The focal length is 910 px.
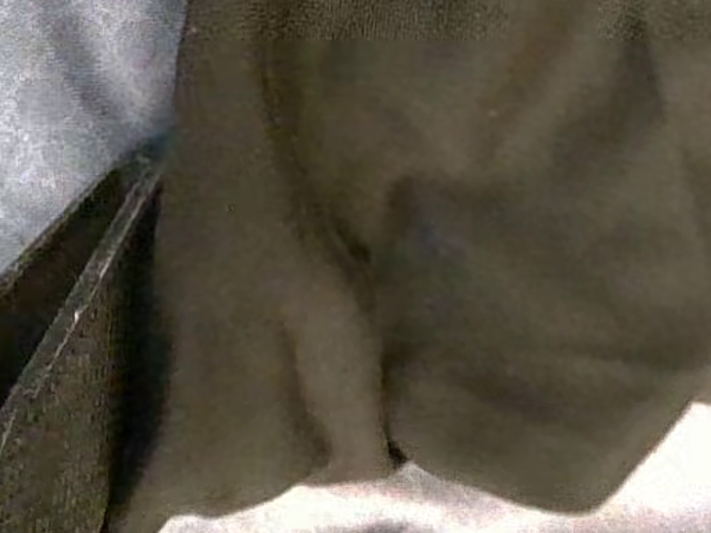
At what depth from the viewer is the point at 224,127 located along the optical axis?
0.12 m

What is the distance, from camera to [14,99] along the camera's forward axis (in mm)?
126

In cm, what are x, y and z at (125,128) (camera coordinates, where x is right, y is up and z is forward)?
(-3.2, 2.0, 13.0)

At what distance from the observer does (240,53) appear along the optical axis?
121mm

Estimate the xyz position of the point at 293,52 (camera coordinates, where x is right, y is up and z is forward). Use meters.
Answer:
(-0.008, 0.030, 0.126)

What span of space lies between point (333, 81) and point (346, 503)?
0.281 ft

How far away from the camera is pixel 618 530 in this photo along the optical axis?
19.5cm

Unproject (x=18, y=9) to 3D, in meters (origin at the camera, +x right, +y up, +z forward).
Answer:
(-0.043, 0.033, 0.120)

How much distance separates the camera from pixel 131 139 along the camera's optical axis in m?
0.13

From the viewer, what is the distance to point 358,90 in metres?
0.13

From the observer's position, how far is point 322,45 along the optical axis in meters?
0.13

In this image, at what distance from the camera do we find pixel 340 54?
127mm

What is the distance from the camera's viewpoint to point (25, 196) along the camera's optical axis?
13.4 cm
